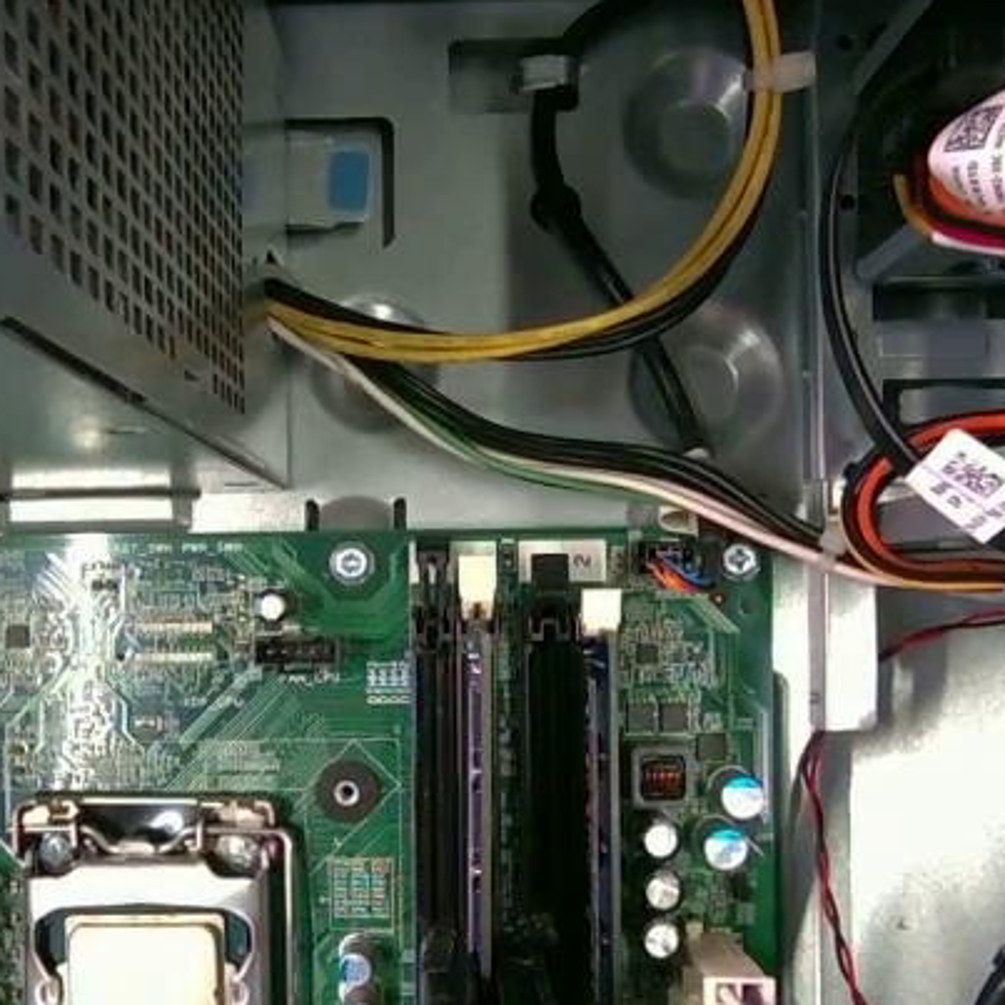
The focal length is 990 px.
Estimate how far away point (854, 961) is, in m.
0.20
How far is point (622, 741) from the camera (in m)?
0.18
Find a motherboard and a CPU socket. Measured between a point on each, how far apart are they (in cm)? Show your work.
Motherboard: at (16, 824), depth ≈ 18.5 cm
CPU socket: at (160, 908), depth ≈ 18.5 cm
Gap across the image ≈ 3.2 cm
Depth gap = 18.5 − 18.5 = 0.0 cm
Straight-line distance = √(gap across the image² + depth gap²) = √(3.2² + 0.0²) = 3.2 cm
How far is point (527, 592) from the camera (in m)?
0.18
